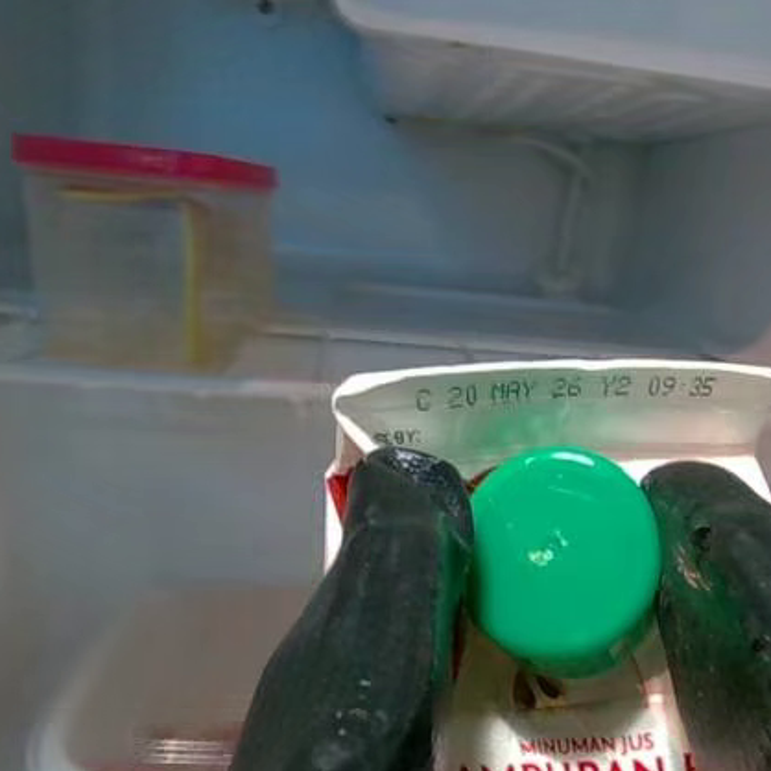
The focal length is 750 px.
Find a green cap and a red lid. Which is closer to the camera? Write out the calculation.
Green cap: at (565, 526), depth ≈ 9.0 cm
Red lid: at (72, 155), depth ≈ 20.7 cm
Comparison: 9.0 < 20.7
Closer: green cap
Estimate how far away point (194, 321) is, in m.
0.231
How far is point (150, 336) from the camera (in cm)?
22.9
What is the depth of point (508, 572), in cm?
8.9
